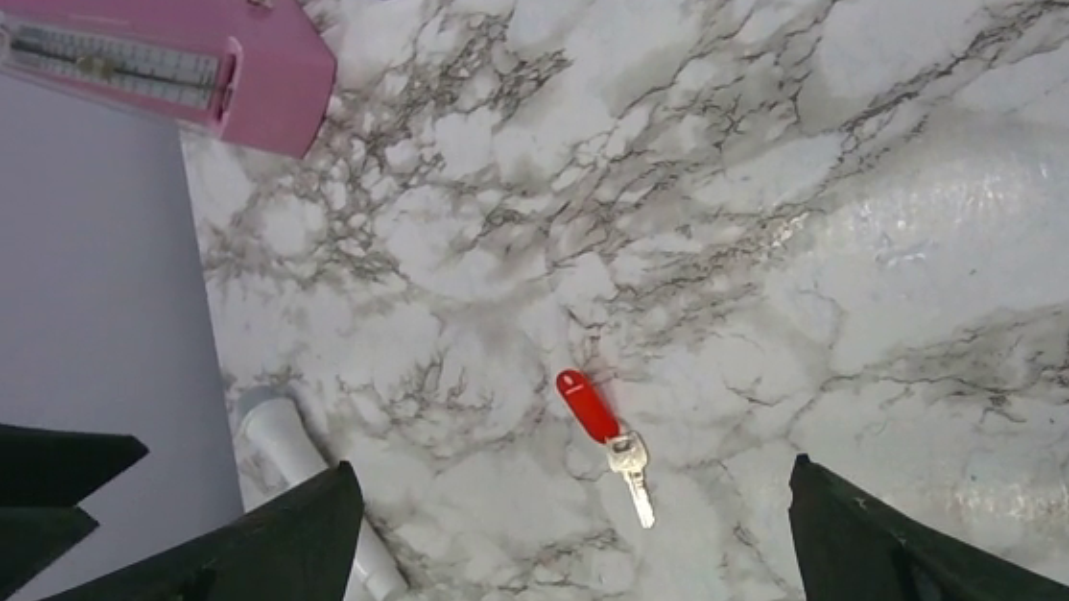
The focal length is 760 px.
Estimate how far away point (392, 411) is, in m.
0.57
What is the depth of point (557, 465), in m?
0.46
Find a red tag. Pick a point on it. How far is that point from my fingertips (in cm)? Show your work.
Where the fingertips would meet: pixel (573, 478), depth ≈ 14.9 cm
Red tag: pixel (574, 388), depth ≈ 41.5 cm
Forward = object depth - fingertip depth = 41.5 - 14.9 = 26.6 cm
Right of the fingertips ≈ -1.0 cm
Down from the fingertips ≈ -1.4 cm
Straight-line distance = sqrt(forward^2 + right^2 + down^2) = sqrt(26.6^2 + (-1.0)^2 + (-1.4)^2) = 26.7 cm
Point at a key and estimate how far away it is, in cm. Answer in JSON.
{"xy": [626, 450], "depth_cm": 41.6}
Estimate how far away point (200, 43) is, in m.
0.51
